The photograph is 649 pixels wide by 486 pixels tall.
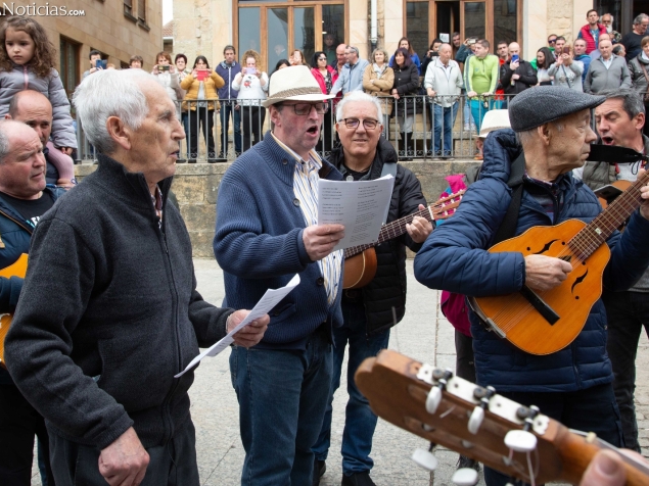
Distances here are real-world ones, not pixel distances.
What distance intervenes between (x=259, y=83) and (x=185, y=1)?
185 inches

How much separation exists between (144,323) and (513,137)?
175cm

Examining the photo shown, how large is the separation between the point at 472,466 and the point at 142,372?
2.51 m

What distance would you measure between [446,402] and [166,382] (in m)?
1.12

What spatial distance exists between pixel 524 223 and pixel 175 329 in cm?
145

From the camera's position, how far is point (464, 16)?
52.7 ft

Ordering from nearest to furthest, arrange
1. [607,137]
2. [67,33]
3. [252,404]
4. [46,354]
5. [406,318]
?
1. [46,354]
2. [252,404]
3. [607,137]
4. [406,318]
5. [67,33]

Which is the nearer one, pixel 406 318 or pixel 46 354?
pixel 46 354

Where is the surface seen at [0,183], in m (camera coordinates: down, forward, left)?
(-0.27, 3.27, 1.44)

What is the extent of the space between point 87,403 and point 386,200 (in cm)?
144

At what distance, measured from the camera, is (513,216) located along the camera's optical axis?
9.67 ft

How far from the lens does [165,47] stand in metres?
34.2

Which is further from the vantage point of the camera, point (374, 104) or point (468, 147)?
point (468, 147)

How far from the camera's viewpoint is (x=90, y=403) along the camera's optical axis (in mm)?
2031

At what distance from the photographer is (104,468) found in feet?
6.72

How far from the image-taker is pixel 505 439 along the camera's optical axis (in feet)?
4.55

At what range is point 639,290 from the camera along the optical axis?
4135 millimetres

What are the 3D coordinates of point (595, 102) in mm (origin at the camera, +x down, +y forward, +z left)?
(-555, 2942, -1069)

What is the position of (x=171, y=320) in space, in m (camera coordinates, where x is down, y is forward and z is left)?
(0.25, 2.34, 0.49)

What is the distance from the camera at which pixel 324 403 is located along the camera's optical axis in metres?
3.33

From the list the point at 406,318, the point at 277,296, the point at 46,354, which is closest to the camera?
the point at 46,354

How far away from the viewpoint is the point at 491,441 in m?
1.50

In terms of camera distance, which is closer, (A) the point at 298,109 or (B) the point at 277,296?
(B) the point at 277,296
